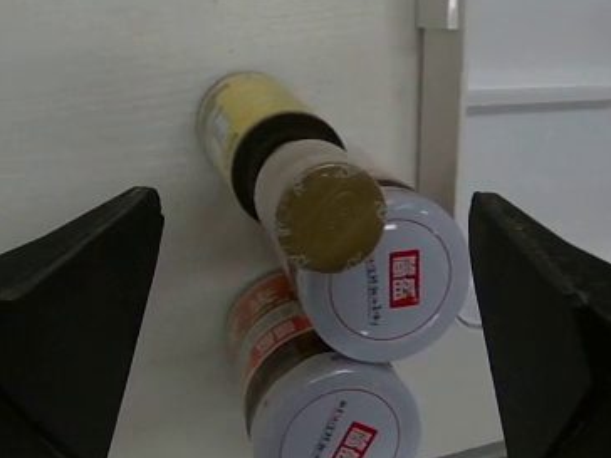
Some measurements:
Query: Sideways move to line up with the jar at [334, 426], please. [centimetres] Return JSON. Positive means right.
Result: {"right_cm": 0.6}
